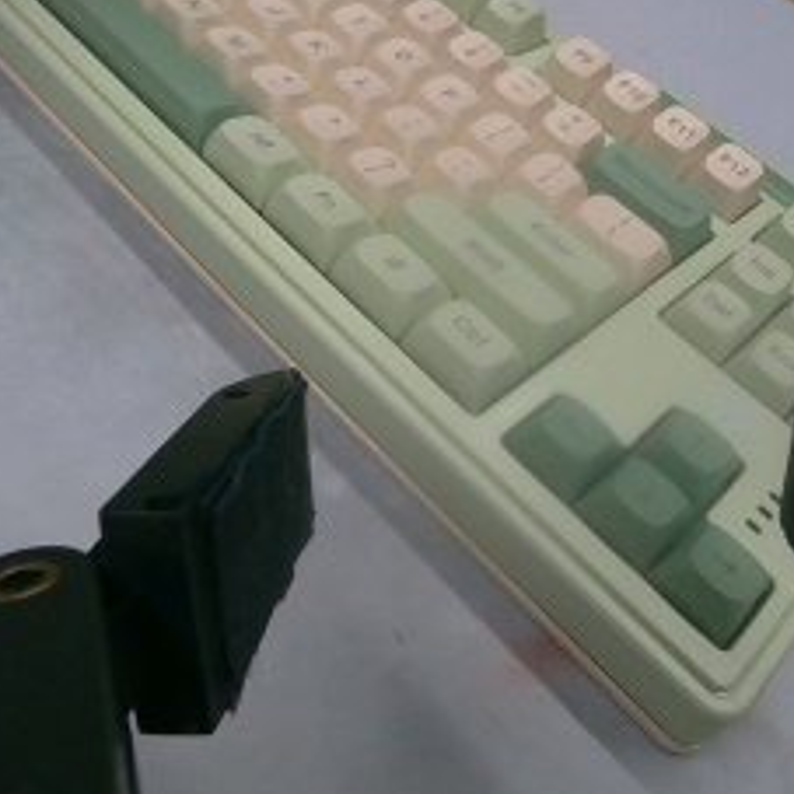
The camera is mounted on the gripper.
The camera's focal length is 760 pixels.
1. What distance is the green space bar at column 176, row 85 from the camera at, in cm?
Approximately 18.2 centimeters.
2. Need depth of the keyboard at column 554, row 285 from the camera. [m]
0.177 meters.
